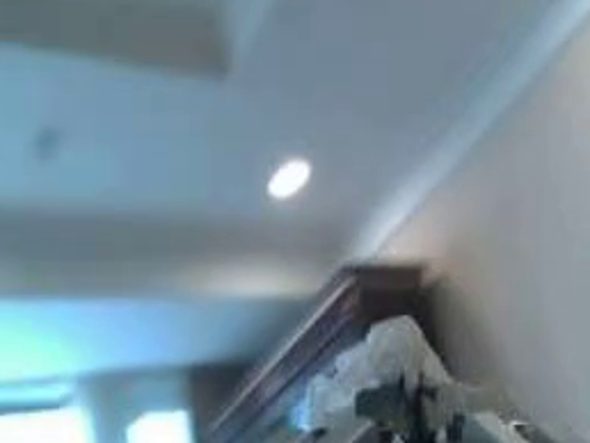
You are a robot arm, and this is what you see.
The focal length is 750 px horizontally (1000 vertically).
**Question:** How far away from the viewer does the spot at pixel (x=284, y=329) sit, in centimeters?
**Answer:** 400.8 centimeters, roughly.

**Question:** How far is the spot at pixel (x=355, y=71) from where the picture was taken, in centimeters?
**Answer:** It's roughly 277.8 centimeters from the lens.

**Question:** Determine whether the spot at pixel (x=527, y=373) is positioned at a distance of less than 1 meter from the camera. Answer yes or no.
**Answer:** No.

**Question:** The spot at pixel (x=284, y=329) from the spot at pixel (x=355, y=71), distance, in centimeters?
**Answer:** It's about 152.2 centimeters.

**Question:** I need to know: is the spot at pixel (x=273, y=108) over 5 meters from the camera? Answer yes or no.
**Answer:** No.

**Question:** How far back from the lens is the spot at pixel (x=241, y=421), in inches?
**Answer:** The spot at pixel (x=241, y=421) sits about 157.1 inches away.

